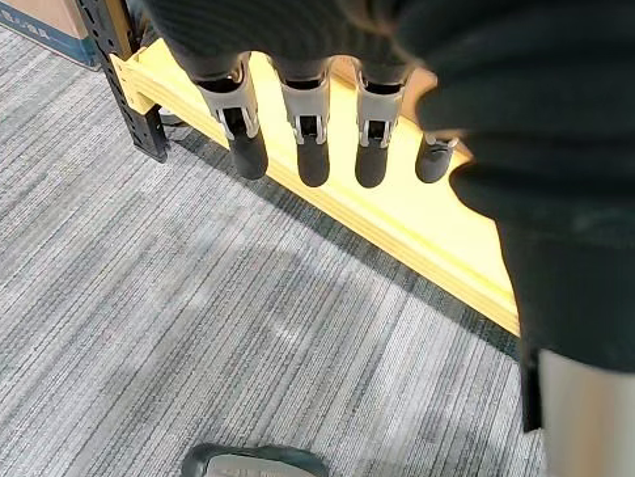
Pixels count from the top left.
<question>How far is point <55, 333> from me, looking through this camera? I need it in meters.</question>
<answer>0.543 m</answer>
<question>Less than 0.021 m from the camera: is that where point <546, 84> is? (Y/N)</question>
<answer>N</answer>
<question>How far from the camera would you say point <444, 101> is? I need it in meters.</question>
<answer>0.061 m</answer>
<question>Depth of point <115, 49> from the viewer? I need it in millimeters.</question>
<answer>475 mm</answer>
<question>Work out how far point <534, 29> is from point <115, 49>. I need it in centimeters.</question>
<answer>53.5 cm</answer>
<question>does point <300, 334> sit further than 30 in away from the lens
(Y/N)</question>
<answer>N</answer>
